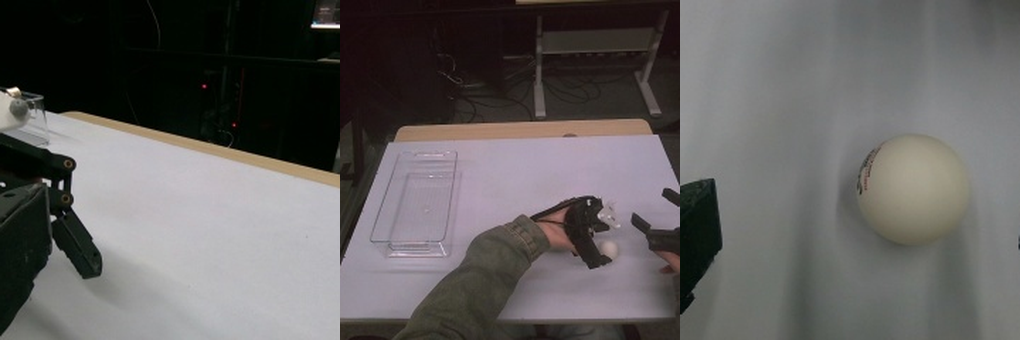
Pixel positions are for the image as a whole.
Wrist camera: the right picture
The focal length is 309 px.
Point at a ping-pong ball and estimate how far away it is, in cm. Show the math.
Location: (911, 188)
Opposite edges: (856, 190), (969, 190)
Size in the image = 969 - 856 = 113 px
True size ≈ 3.8 cm
Depth = focal length * true size / size in the image = 309 * 3.8 / 113 = 10.4 cm
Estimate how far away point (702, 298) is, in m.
0.128
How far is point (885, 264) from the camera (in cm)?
12.6
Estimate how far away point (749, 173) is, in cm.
14.5
